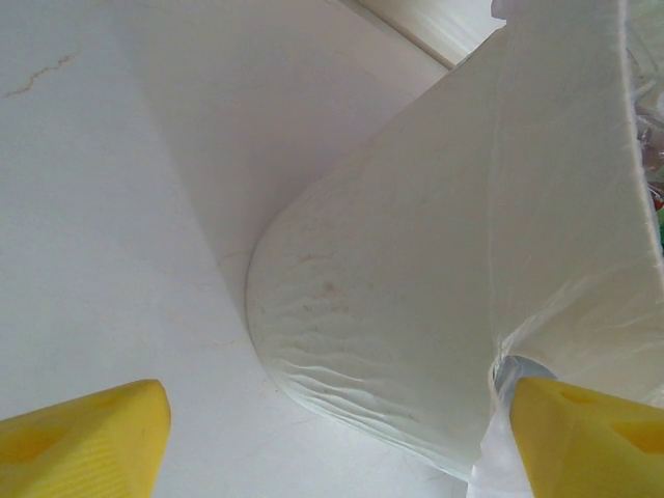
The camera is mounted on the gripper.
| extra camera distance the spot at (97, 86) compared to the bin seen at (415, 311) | 6.3 inches |
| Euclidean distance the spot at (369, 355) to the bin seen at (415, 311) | 1.8 inches |
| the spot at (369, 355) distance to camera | 7.4 inches |
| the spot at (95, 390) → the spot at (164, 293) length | 3.1 inches |
